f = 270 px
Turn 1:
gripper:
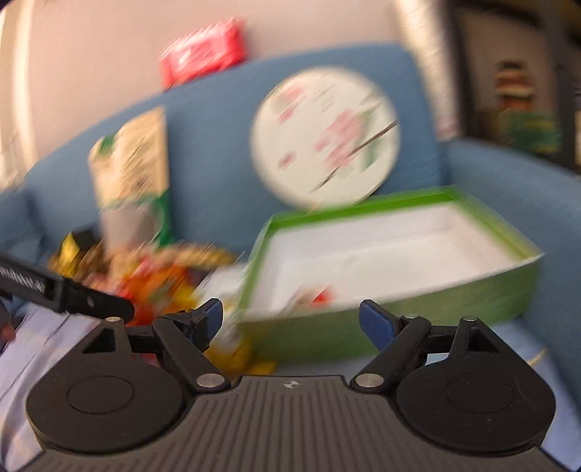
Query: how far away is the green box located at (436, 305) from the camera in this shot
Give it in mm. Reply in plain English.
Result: 185 millimeters.
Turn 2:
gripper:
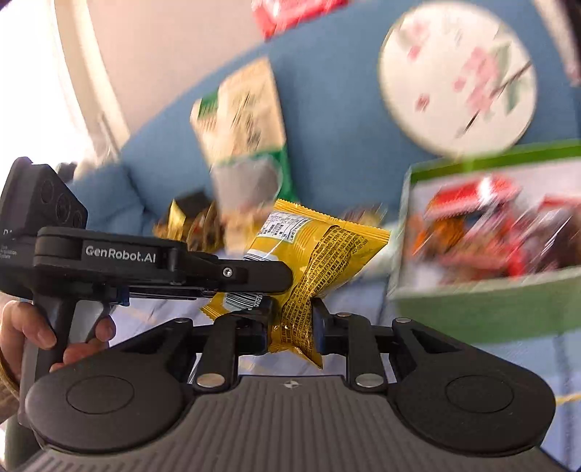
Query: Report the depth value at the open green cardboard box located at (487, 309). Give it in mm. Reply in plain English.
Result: 141 millimeters, roughly.
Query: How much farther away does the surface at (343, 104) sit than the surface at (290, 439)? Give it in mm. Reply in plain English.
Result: The surface at (343, 104) is farther by 302 millimeters.
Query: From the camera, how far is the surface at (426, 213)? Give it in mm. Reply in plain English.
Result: The surface at (426, 213) sits about 240 millimeters away.
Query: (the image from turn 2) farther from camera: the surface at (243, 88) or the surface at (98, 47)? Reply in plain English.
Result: Looks like the surface at (98, 47).
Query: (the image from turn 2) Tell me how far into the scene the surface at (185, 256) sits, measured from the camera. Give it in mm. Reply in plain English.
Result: Its depth is about 99 millimeters.
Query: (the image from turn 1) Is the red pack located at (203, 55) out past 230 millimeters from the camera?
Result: Yes
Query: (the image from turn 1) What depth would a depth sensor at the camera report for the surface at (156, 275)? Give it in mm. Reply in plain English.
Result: Maybe 273 millimeters.
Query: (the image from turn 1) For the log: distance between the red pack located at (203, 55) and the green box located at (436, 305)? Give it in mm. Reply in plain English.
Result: 512 millimeters
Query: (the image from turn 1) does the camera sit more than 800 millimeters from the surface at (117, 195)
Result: No
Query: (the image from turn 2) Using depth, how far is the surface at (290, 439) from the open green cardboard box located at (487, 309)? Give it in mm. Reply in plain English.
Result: 164 millimeters or so.
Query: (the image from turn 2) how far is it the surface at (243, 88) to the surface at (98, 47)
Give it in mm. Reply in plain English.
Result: Roughly 788 millimeters.
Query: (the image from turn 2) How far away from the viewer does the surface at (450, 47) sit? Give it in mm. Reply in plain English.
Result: The depth is 218 millimeters.
